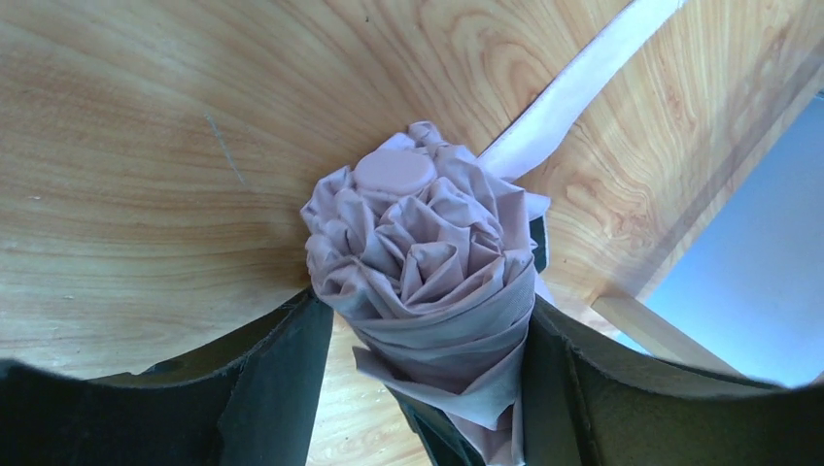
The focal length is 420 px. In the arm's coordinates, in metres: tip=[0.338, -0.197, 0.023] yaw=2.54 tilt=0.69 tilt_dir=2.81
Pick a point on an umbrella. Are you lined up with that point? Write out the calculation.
Umbrella: pixel (429, 252)
Spot straight below the gripper: (382, 253)
Offset right in the image ~ -0.013 m (measured parallel to the ground, though from here the point appears right of the landing spot)
Offset up in the image ~ 0.040 m
Image right, in the arm's axes = (cos(yaw), sin(yaw)) = (cos(2.54), sin(2.54)) = (-0.824, 0.566)
Image up, in the arm's axes = (-sin(yaw), cos(yaw)) = (-0.566, -0.824)
Move = offset right * image right + offset up * image up = -0.013 * (-0.824, 0.566) + 0.040 * (-0.566, -0.824) = (-0.012, -0.040) m
Target = tip + move = (0.338, -0.197) + (-0.012, -0.040) = (0.326, -0.237) m
Distance to move = sqrt((-0.012)**2 + (-0.040)**2) = 0.042 m
Lined up (within 0.02 m)? 0.042 >= 0.02, so no
